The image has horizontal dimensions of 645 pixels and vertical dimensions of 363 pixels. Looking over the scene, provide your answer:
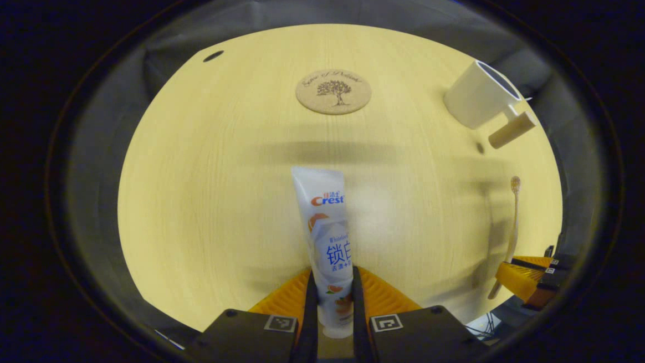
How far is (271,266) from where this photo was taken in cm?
13.8

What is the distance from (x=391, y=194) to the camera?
0.516 ft

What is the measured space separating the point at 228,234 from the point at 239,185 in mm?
54

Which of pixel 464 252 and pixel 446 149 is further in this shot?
pixel 446 149

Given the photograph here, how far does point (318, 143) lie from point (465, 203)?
0.181 m

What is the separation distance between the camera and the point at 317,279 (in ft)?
0.335

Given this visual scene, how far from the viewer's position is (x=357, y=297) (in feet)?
0.284

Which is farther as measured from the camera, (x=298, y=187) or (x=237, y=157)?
(x=237, y=157)

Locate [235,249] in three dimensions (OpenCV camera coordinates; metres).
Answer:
(-0.084, 0.071, 0.143)

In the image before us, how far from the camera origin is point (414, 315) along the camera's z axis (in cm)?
5.4

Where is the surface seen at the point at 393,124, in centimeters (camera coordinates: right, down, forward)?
(7.9, -7.5, 18.1)

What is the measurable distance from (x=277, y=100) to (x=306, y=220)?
170mm

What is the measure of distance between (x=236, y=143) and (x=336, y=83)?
14.9 centimetres

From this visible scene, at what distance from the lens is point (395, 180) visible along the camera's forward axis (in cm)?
16.1

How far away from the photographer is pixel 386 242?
145 mm

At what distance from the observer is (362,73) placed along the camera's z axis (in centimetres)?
21.0

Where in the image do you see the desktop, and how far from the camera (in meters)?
(213, 208), 0.154 meters

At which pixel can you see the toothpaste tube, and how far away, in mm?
(325, 230), 102 mm

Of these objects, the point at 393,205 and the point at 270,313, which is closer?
the point at 270,313
